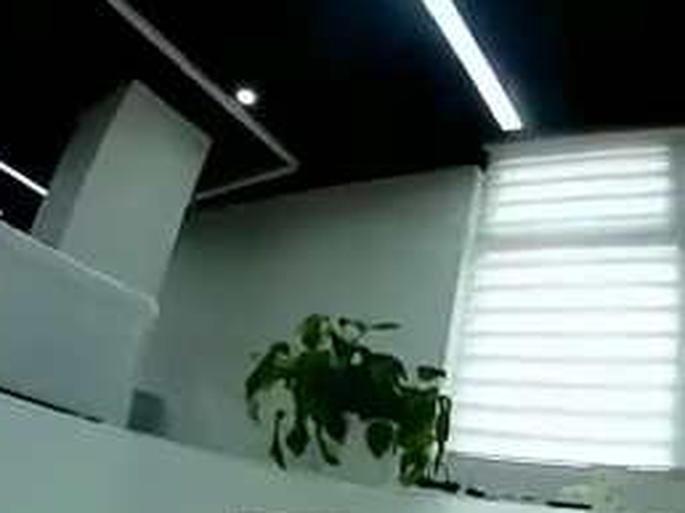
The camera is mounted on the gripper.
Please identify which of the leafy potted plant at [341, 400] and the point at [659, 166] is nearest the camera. the leafy potted plant at [341, 400]
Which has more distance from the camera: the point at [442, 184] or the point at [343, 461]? the point at [442, 184]
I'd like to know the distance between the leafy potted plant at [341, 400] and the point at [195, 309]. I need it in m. 3.17 meters
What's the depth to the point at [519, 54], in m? 2.65 meters
